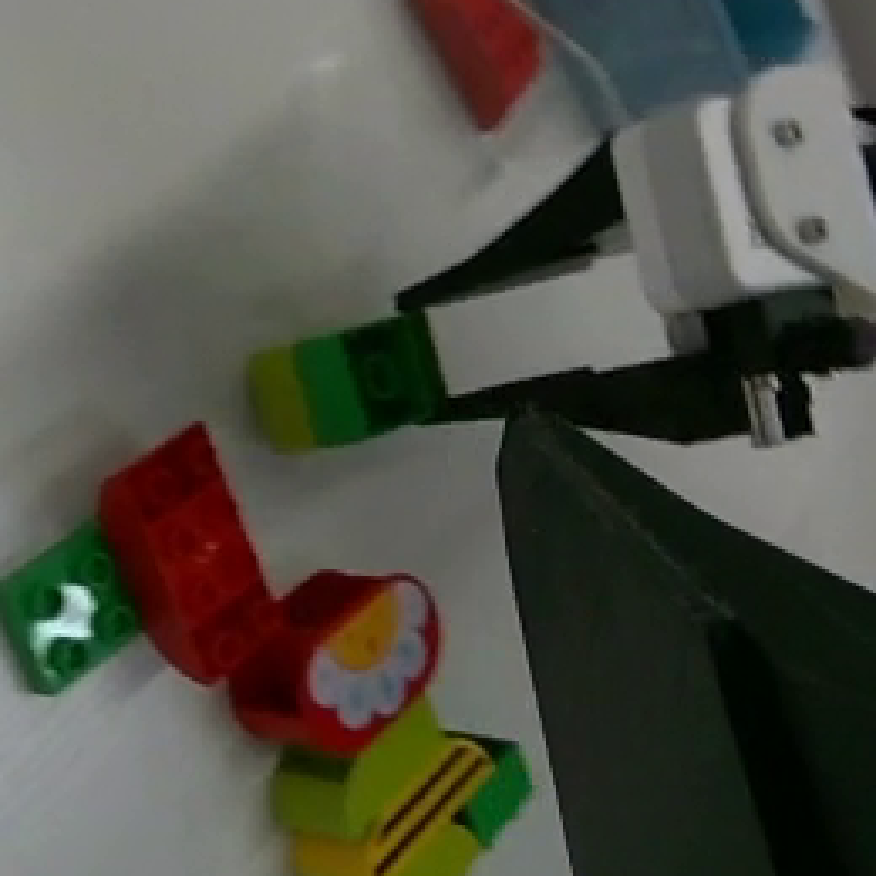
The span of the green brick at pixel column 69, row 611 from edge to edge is 3.2 cm.
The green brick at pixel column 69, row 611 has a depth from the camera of 34.1 cm.
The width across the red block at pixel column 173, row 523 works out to 3.4 cm.
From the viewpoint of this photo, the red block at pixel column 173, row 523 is 34.3 cm away.
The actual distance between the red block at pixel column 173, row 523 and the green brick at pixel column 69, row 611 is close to 3.5 cm.
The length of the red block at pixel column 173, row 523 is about 6.2 cm.
